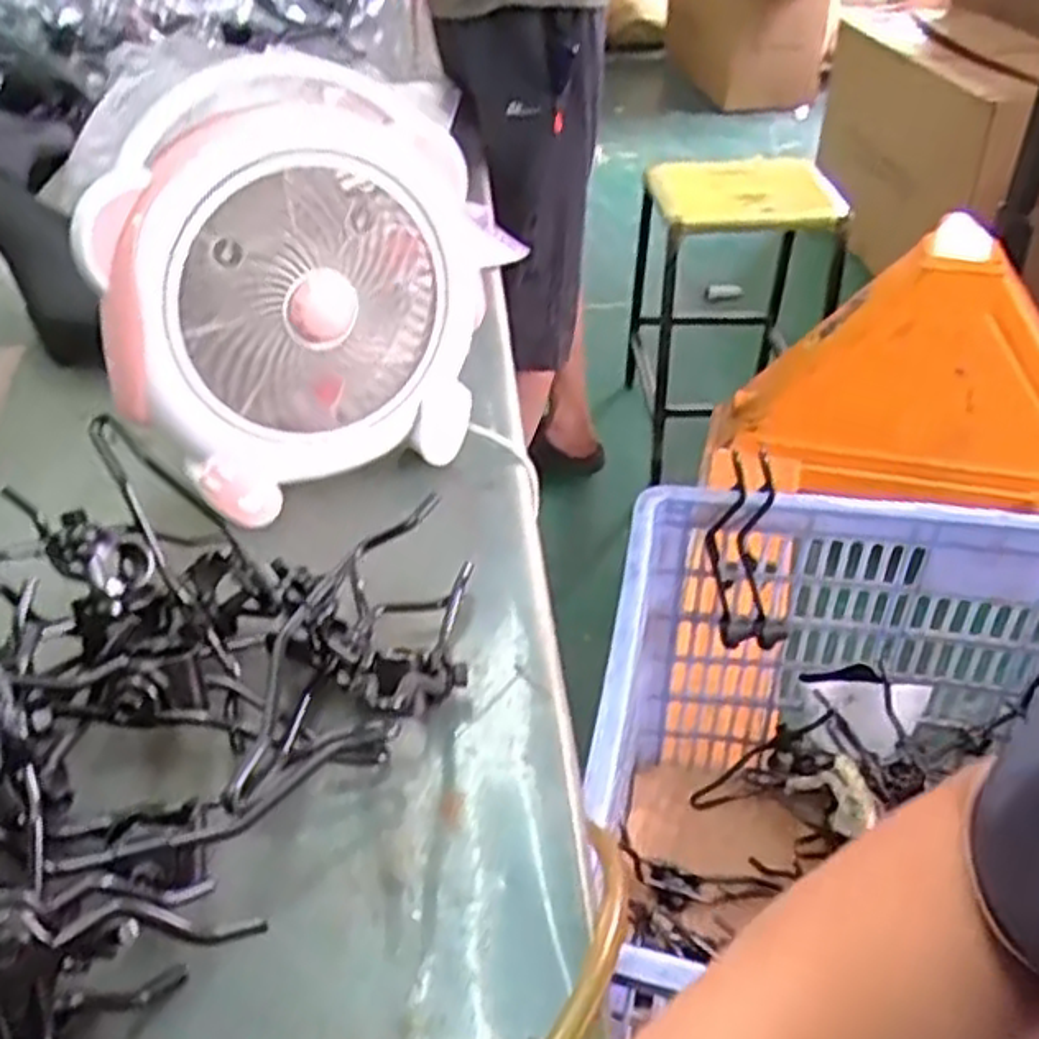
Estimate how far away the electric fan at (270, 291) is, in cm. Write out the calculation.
Edge pixels: (267, 50), (267, 526)
True size ≈ 31.2 cm
Apparent size = 526 - 50 = 476 px
Focal length ≈ 970 px
Distance = focal length * true size / apparent size = 970 * 31.2 / 476 = 63.6 cm
